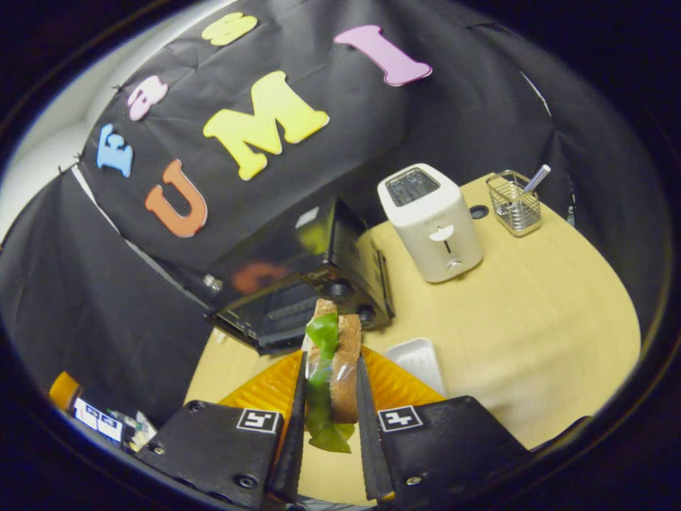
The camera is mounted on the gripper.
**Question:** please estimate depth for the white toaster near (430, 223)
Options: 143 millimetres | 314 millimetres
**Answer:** 314 millimetres

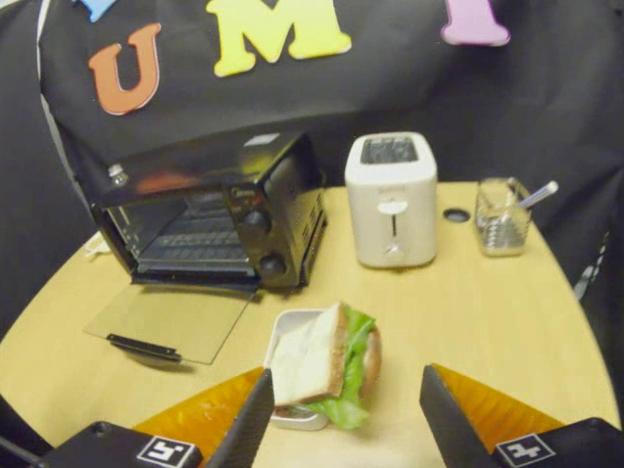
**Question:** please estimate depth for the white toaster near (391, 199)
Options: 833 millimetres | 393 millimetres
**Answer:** 393 millimetres

